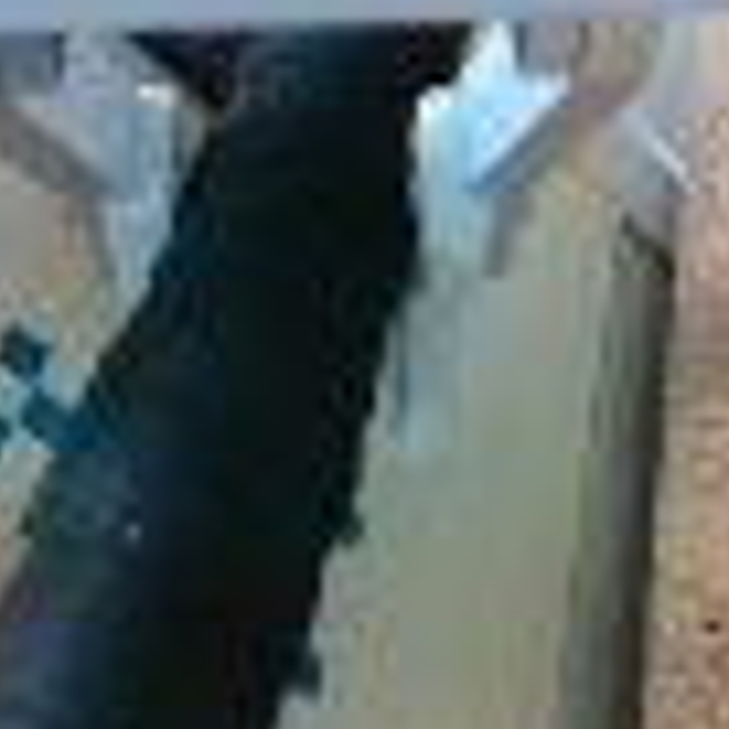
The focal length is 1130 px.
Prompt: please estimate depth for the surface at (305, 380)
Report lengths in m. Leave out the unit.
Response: 0.133

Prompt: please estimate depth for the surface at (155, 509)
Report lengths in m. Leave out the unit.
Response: 0.117

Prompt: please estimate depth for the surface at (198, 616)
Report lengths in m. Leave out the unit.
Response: 0.113

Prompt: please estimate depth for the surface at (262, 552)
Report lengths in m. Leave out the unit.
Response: 0.120

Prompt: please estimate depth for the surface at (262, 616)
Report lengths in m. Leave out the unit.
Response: 0.119

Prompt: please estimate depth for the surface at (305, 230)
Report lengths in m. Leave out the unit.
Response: 0.143

